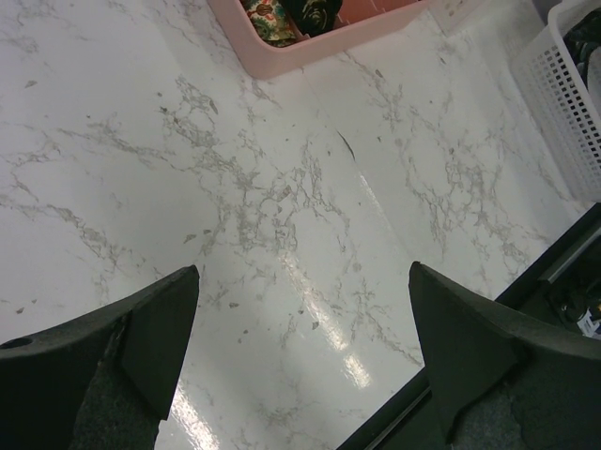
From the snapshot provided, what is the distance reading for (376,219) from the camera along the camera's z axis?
504mm

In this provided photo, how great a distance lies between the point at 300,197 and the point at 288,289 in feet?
0.382

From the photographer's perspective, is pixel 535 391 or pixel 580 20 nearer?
pixel 535 391

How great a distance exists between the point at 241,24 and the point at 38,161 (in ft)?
0.843

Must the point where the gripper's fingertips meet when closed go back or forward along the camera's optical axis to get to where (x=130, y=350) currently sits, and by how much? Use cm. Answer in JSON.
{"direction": "back", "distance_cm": 5.8}

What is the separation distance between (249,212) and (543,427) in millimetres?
397

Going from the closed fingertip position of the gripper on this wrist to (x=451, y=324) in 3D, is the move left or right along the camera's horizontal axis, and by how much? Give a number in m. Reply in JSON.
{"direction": "right", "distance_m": 0.043}

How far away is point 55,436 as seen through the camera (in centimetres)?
6.8

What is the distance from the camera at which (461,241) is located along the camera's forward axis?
55.2 centimetres

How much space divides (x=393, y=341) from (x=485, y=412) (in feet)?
1.398

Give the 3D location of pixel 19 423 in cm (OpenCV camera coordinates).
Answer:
(-4.7, 3.2, 6.0)

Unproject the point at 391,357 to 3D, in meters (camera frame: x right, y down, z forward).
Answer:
(0.113, 0.174, 0.486)

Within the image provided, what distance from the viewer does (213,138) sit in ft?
1.448

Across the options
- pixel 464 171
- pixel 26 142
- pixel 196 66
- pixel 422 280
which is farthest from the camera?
pixel 464 171

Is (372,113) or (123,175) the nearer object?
(123,175)

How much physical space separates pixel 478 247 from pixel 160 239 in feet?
1.489

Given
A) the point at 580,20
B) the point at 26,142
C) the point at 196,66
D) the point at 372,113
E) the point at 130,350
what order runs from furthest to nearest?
the point at 580,20
the point at 372,113
the point at 196,66
the point at 26,142
the point at 130,350

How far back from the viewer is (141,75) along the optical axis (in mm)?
421

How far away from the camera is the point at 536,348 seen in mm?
67

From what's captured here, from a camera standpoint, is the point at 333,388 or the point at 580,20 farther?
the point at 580,20

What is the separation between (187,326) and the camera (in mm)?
135

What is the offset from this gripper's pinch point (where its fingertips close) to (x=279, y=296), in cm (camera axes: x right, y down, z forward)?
(-3.0, 6.6, 29.4)

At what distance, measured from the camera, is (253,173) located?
1.485 ft

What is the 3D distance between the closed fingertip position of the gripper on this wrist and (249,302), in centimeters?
29.7

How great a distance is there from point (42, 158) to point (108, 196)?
0.238 ft

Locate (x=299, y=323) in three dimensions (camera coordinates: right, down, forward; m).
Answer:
(-0.008, 0.119, 0.448)

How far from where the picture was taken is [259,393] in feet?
1.381
